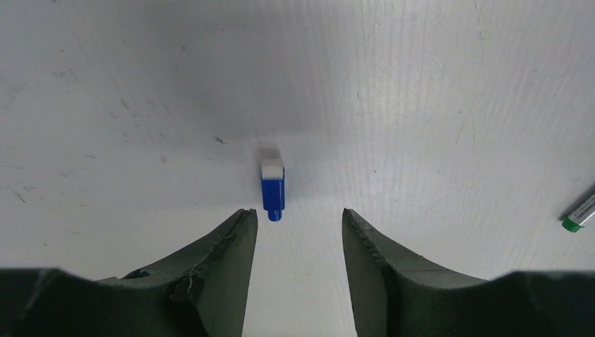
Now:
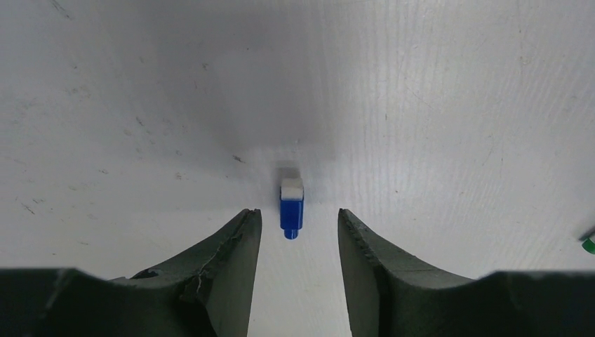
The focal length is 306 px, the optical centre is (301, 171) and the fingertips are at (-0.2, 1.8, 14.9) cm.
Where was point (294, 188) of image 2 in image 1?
[274, 167]
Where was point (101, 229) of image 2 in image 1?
[91, 218]
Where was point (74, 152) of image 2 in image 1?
[62, 136]
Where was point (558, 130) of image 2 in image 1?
[524, 103]
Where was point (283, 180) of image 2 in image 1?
[264, 160]
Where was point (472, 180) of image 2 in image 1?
[447, 157]
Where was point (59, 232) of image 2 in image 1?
[51, 222]
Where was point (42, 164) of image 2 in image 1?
[32, 150]
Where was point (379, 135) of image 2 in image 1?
[353, 113]
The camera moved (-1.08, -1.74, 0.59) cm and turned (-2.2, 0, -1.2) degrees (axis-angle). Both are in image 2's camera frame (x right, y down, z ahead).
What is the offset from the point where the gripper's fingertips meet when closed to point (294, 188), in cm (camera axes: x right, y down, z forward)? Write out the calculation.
In image 1: (274, 167)
Lens distortion: small
With the camera's turn undone = (274, 167) rotated by (2.2, 0, 1.2) degrees = (274, 155)
Disparity in y = 155 - 188 = -33 px
Pixels from centre = 155 - 171 = -16 px
Depth = (focal length * move down - pixels from centre * move ahead) / disparity = (306 * (-1.74) - (-16) * 0.59) / (-33) = (-532.44 - (-9.44)) / (-33) = -523 / (-33) = 15.8 cm
Right of the camera = (x - centre x) * depth / focal length = (294 - 301) * 15.8 / 306 = -0.4 cm
Down from the camera = (y - centre y) * depth / focal length = (188 - 171) * 15.8 / 306 = 0.9 cm
Offset = (right, down, depth) - fingertips = (-0.4, 0.9, 15.8) - (-0.2, 1.8, 14.9) = (-0.2, -0.9, 0.9) cm
Between the fingers? maybe
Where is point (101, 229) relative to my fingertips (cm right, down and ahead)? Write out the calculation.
In image 1: (91, 218)
Lens distortion: small
With the camera's turn undone = (91, 218) rotated by (2.2, 0, 1.2) degrees = (91, 202)
Disparity in y = 202 - 229 = -27 px
Pixels from centre = 202 - 171 = 31 px
Depth = (focal length * move down - pixels from centre * move ahead) / disparity = (306 * (-1.74) - 31 * 0.59) / (-27) = (-532.44 - 18.29) / (-27) = -550.73 / (-27) = 20.4 cm
Right of the camera ≈ -13.5 cm
Down from the camera ≈ 4.0 cm
Offset = (right, down, depth) - fingertips = (-13.5, 4.0, 20.4) - (-0.2, 1.8, 14.9) = (-13.3, 2.2, 5.5) cm
Between the fingers? no
